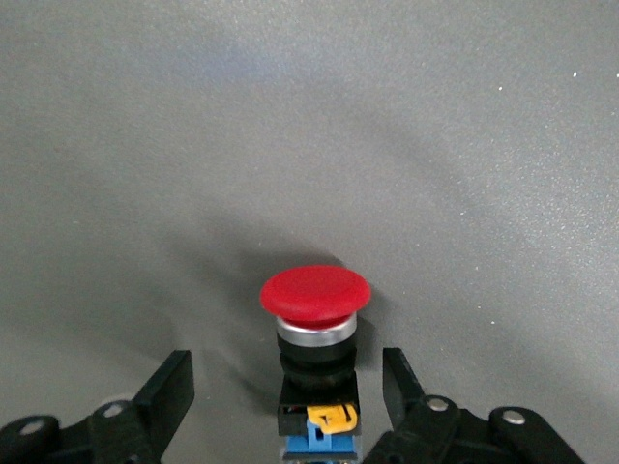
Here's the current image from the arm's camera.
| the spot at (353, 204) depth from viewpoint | 14.6 cm. |
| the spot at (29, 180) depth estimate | 14.9 cm. |
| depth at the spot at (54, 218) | 15.3 cm. |
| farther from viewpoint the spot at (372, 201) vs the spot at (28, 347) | The spot at (28, 347). |
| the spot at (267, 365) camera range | 16.7 cm. |
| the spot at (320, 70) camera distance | 13.4 cm. |
